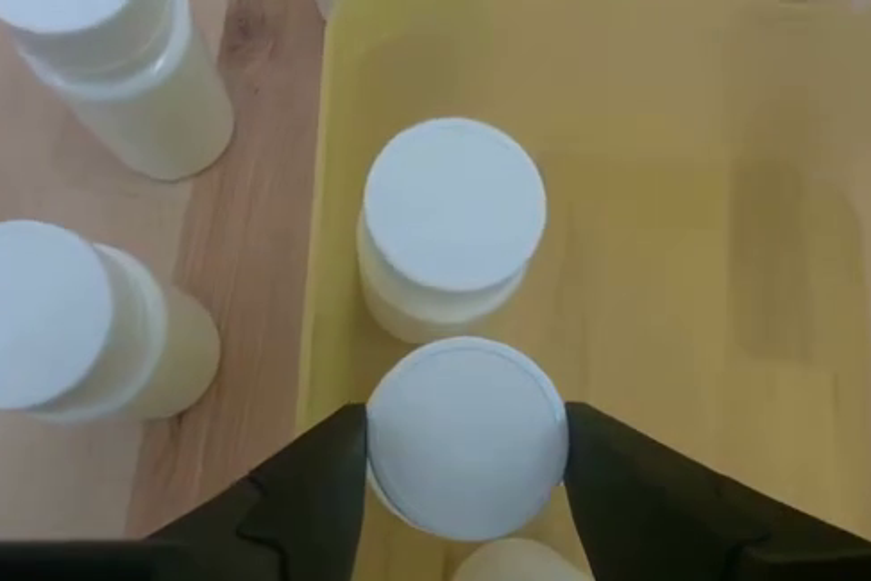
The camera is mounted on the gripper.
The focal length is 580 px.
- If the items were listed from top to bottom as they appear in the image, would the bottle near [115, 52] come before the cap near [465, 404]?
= yes
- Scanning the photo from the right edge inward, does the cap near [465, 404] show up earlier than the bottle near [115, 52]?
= yes
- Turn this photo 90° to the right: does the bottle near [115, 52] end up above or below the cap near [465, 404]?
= above
